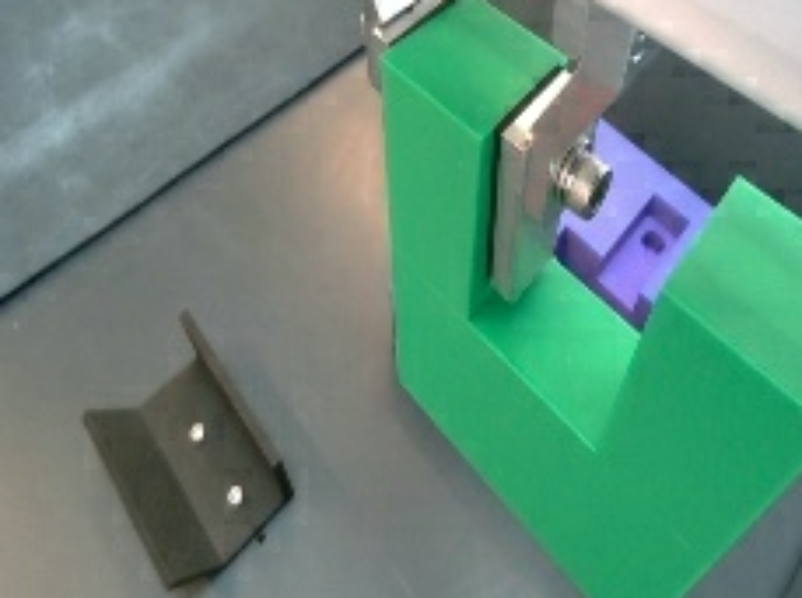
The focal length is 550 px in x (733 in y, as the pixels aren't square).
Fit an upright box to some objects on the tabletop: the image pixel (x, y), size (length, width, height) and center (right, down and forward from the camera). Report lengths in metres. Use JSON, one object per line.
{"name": "black metal bracket", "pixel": [197, 477], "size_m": [0.119, 0.087, 0.048], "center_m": [-0.147, 0.086, 0.381]}

